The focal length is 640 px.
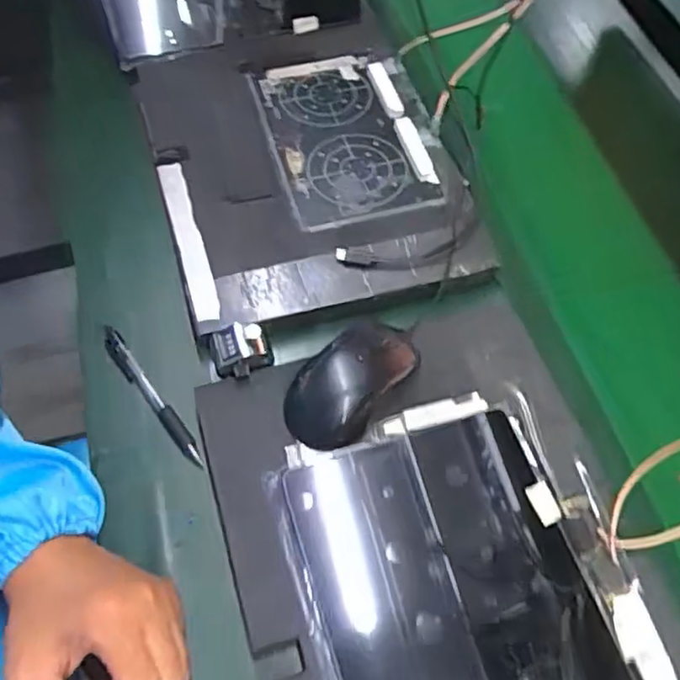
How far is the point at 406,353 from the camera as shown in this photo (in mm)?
467

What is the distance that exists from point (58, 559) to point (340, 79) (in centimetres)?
50.0

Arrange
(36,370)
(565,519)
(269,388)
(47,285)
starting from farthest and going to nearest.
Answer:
(36,370) → (47,285) → (269,388) → (565,519)

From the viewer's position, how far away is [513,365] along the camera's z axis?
0.497 metres

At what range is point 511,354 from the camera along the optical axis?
501 millimetres

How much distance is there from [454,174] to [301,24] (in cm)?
24.5

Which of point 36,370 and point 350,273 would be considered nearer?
point 350,273

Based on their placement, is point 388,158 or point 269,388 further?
point 388,158

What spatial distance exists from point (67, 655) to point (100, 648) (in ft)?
0.071

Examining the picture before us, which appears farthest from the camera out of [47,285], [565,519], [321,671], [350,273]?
[47,285]

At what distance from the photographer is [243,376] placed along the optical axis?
1.549ft

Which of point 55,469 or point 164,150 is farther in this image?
point 164,150

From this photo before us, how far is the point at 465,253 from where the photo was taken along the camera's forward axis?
53.9 cm

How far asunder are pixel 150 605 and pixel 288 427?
0.150 meters

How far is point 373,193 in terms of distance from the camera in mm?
569

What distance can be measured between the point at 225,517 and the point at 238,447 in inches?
1.95

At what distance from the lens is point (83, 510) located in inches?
17.13

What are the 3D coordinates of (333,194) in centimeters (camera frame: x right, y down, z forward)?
(-0.6, -12.9, 56.8)

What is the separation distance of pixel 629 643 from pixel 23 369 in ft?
2.709

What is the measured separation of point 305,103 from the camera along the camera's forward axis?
24.68 inches

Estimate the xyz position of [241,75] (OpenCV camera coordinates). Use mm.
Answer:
(-99, -266, 643)

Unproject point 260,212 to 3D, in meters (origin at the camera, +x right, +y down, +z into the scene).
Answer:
(-0.070, -0.113, 0.565)

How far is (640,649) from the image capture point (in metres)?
0.390
